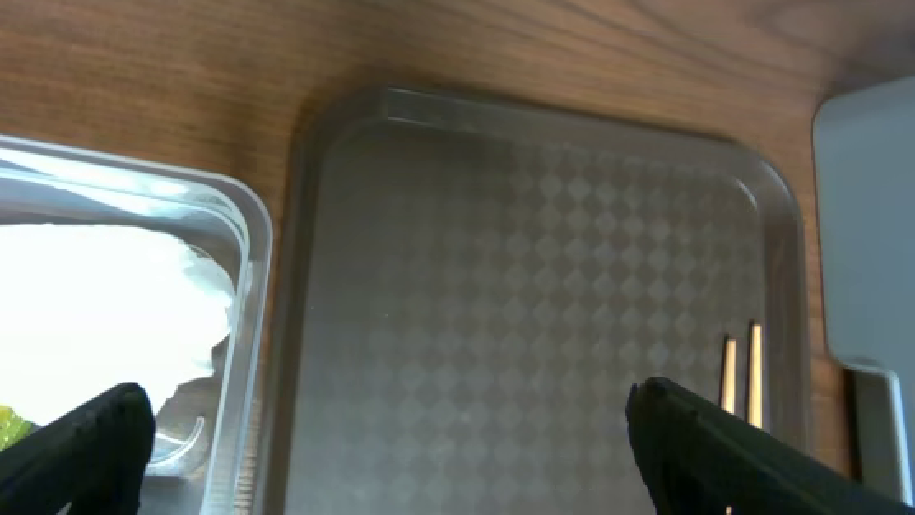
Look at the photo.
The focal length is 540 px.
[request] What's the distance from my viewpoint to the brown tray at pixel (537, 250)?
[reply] Around 28.8 centimeters.
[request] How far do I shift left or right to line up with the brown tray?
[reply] Right: 7.8 centimeters.
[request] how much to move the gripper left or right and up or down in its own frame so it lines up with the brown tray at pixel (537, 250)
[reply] Right: 7.8 centimeters / down: 7.0 centimeters.
